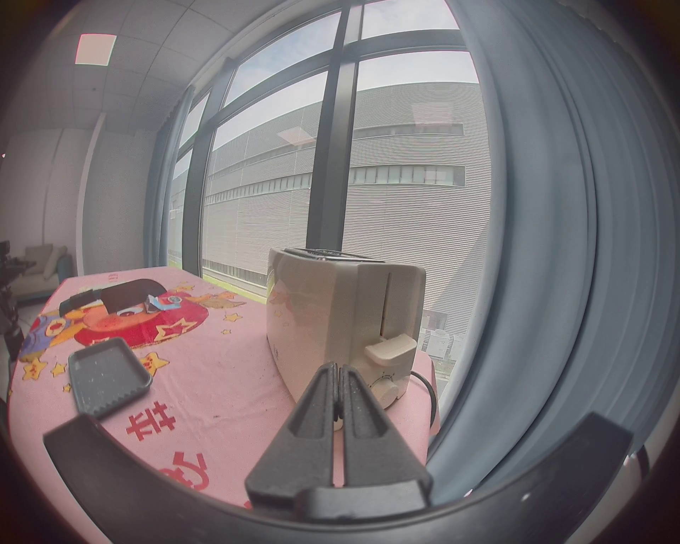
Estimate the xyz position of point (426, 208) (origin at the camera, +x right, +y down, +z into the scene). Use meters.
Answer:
(0.286, -0.208, 0.563)

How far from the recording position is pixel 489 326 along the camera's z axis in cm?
35.2

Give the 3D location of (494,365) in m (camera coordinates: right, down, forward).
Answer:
(0.342, 0.212, 0.307)

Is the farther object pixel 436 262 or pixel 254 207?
pixel 254 207

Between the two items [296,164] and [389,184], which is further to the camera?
[296,164]

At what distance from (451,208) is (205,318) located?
2.411 feet

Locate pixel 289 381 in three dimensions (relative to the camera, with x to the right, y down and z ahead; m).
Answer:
(-0.054, 0.119, 0.174)

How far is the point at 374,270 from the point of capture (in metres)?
0.139

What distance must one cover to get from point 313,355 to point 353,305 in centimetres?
5.2

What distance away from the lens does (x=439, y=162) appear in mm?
520

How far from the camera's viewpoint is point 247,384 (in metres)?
0.185

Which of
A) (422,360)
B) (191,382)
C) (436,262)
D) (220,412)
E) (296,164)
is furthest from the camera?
(296,164)

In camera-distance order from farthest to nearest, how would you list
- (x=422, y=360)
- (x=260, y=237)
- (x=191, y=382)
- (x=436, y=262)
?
1. (x=260, y=237)
2. (x=436, y=262)
3. (x=422, y=360)
4. (x=191, y=382)

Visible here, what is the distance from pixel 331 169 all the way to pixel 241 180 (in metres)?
0.750

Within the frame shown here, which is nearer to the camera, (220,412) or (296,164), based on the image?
(220,412)

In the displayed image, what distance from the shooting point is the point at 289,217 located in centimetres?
85.8

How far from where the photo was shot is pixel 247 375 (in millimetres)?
200

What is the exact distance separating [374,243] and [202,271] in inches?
61.60

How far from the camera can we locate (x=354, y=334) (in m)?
0.135

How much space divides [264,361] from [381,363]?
187 millimetres

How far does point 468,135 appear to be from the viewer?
45.2cm

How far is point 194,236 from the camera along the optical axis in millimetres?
1325

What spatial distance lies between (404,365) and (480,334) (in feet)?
1.025
